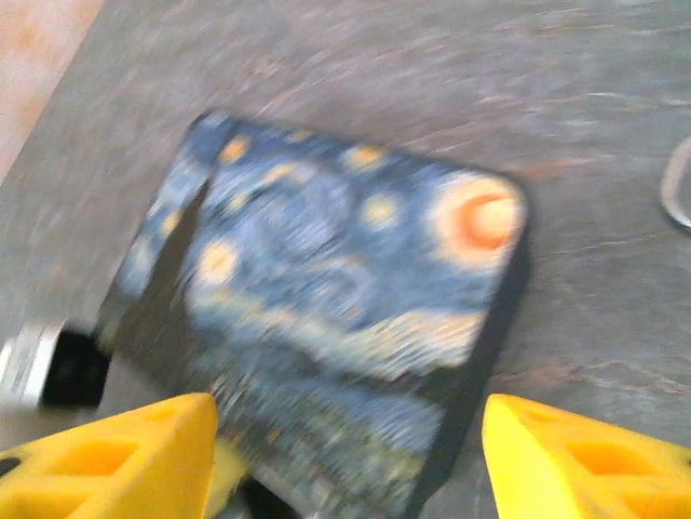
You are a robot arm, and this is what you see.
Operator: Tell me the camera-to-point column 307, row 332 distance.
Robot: It's about 0.155 m away.
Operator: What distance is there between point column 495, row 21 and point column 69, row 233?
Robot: Around 0.373 m.
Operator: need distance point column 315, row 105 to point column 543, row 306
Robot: I get 0.194 m.
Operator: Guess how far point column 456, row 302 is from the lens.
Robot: Point column 456, row 302 sits about 0.136 m away.
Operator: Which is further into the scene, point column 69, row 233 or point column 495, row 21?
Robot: Point column 69, row 233 is the more distant one.
